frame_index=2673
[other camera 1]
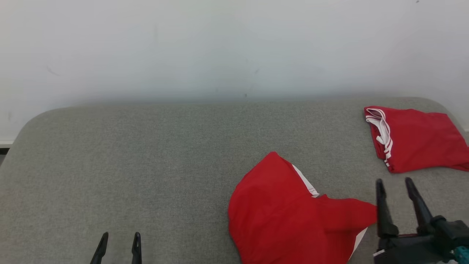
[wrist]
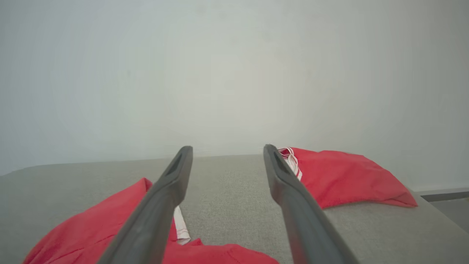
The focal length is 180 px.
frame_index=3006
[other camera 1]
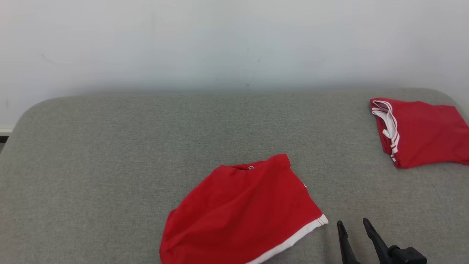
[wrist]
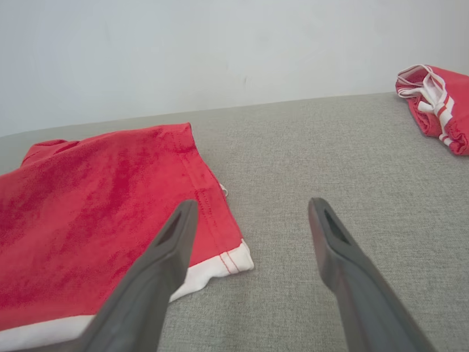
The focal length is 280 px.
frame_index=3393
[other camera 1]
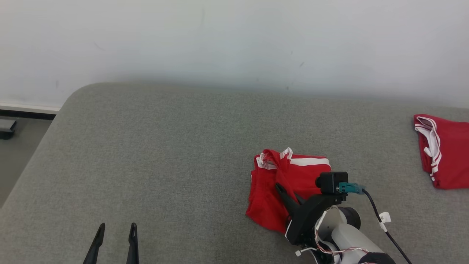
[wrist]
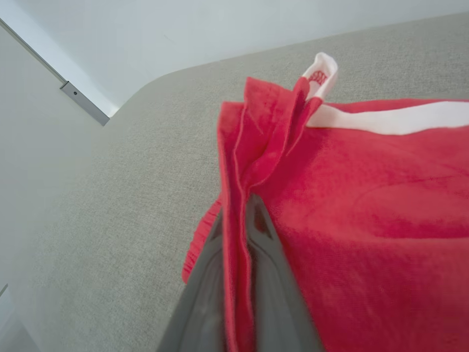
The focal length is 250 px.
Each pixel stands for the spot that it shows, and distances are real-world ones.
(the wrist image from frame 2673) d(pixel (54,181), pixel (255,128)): 55.6 centimeters
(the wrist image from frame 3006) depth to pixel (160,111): 68.5 centimeters
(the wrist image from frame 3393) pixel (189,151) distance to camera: 28.8 centimeters
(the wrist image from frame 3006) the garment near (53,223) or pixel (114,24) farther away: pixel (114,24)
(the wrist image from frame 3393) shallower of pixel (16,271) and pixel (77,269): pixel (77,269)
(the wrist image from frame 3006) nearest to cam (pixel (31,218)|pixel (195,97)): pixel (31,218)
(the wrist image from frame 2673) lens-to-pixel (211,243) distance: 24.3 centimeters
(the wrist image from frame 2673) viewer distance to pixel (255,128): 63.2 centimeters
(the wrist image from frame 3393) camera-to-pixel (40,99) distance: 94.3 centimeters
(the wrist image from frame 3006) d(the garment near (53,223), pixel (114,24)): 52.6 centimeters
